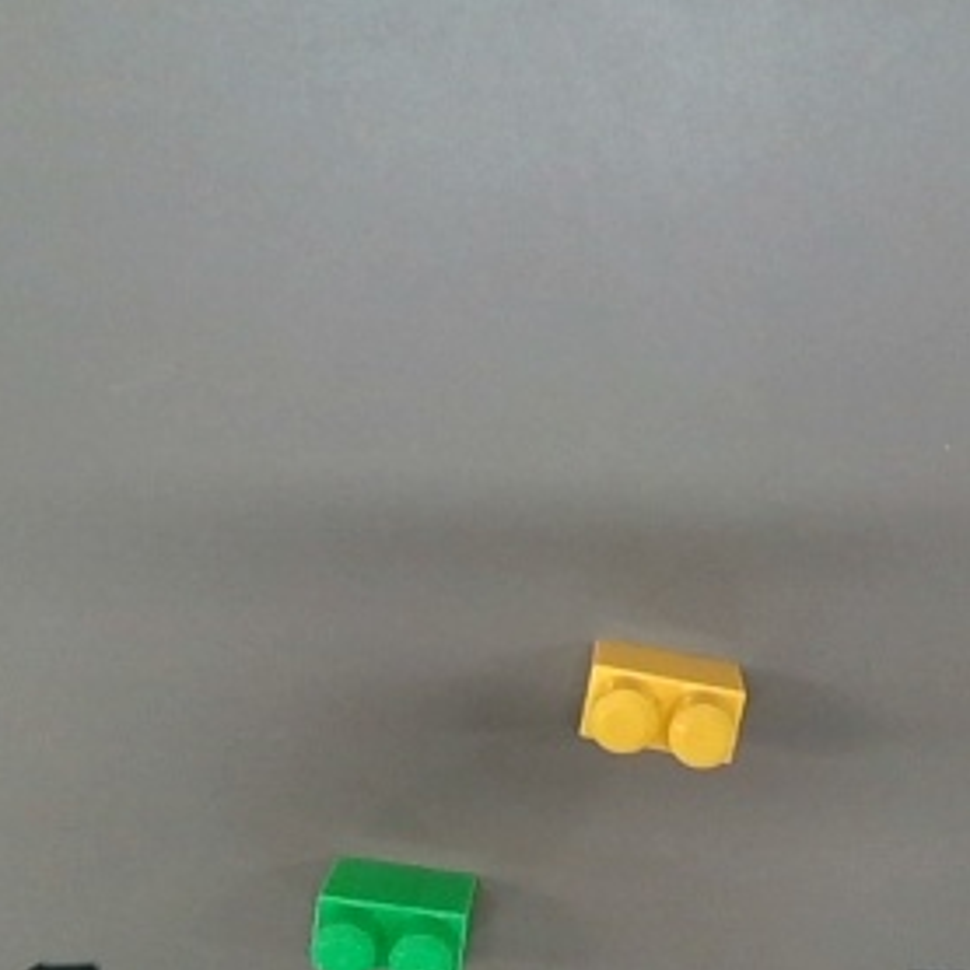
If a finger tracing straight across the picture must touch the yellow block at (649, 698) before the green brick at (393, 919), does it start from the left or right? right
Would the yellow block at (649, 698) have to move rightward in the picture to reach its centre? no
